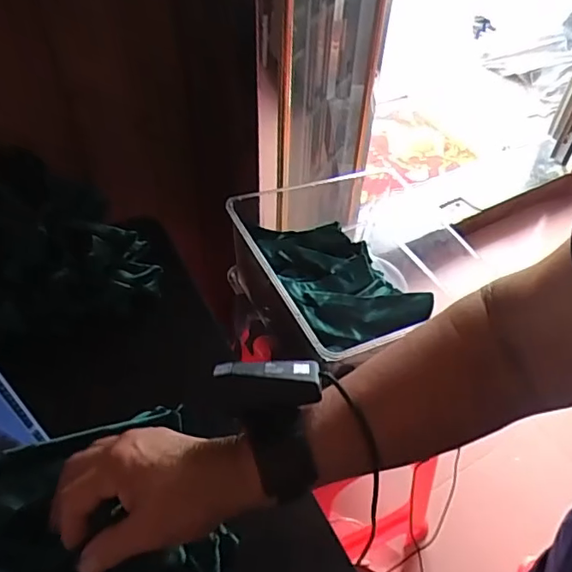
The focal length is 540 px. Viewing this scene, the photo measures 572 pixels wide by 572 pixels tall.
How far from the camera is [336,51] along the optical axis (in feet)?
6.444

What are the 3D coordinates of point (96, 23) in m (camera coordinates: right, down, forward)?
(-0.248, -0.343, 0.701)

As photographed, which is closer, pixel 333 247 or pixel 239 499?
pixel 239 499

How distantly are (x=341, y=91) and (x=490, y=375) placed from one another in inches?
80.35

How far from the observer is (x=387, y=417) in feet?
1.178

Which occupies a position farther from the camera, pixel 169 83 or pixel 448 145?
pixel 448 145

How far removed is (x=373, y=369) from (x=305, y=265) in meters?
0.438

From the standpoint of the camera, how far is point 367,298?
759 millimetres

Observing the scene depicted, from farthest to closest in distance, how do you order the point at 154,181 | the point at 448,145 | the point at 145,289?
the point at 448,145
the point at 154,181
the point at 145,289

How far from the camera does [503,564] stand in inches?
57.70

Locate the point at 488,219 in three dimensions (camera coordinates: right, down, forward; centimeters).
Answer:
(70.6, -23.1, 187.0)

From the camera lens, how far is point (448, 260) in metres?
1.661

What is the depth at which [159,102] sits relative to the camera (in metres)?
0.845

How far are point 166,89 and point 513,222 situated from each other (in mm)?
1440

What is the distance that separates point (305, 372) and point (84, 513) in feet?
0.542

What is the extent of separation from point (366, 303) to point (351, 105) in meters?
1.741

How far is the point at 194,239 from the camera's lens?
108.0 centimetres

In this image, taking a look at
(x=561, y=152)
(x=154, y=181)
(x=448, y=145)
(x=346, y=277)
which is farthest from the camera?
(x=448, y=145)

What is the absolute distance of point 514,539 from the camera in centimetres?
146.1

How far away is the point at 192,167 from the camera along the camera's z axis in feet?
3.173

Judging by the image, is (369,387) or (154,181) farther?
(154,181)

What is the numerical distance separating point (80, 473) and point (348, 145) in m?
1.769

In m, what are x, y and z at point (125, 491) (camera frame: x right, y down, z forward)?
(-0.100, 0.129, 0.335)
